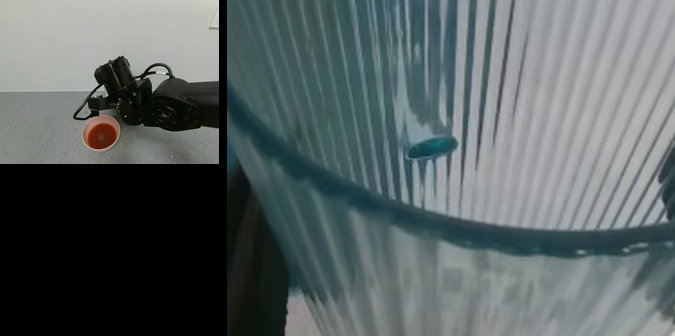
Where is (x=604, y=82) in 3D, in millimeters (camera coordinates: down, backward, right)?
(-19, -132, 34)

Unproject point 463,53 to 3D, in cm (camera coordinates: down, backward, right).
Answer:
(-2.7, -13.9, 0.3)

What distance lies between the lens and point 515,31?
0.135m

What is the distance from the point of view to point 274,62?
4.10 inches

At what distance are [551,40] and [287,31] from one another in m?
0.059

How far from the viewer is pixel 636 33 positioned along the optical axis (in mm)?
124

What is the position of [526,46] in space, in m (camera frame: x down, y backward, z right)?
(-0.028, -0.137, 0.017)

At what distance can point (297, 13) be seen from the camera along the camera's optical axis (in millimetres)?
110

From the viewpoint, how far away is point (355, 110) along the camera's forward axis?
134 millimetres

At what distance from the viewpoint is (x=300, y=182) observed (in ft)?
0.208

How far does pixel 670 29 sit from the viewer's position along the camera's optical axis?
4.65 inches

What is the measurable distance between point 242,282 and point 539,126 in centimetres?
8.5

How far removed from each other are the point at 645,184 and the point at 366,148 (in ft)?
0.212

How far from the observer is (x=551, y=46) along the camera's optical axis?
0.135m

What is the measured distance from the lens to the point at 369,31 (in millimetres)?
127
